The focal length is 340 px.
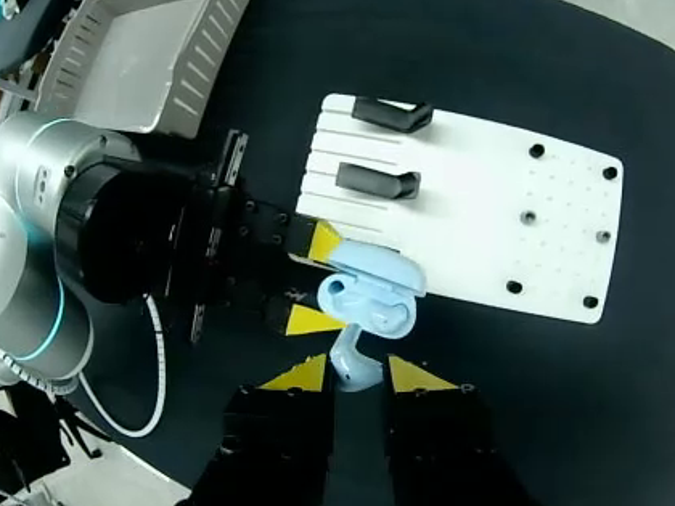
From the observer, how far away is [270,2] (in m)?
0.322

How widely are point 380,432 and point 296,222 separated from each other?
0.782 ft

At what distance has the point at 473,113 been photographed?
0.272 metres

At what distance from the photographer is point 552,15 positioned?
245 mm

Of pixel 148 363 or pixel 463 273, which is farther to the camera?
pixel 148 363

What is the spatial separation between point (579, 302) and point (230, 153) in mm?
302

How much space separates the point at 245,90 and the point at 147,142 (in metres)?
0.147

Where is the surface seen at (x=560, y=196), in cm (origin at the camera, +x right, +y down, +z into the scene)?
(19.4, -4.7, 24.8)

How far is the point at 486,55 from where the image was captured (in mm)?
267

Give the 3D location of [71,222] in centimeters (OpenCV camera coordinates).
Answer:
(-11.7, -1.1, 11.5)

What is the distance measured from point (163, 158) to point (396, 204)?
10.80 inches

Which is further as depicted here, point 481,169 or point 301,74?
point 301,74

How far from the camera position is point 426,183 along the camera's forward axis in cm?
27.6

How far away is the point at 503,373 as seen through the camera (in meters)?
0.269

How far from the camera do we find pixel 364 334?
0.299 metres

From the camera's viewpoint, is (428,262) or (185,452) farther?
(185,452)

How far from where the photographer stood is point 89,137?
0.587 feet

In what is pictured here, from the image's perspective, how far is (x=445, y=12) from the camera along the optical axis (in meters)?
0.274

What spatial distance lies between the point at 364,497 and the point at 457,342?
208mm

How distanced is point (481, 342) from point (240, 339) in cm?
23.2

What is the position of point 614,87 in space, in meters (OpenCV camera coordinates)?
(0.287, -0.169, 0.233)
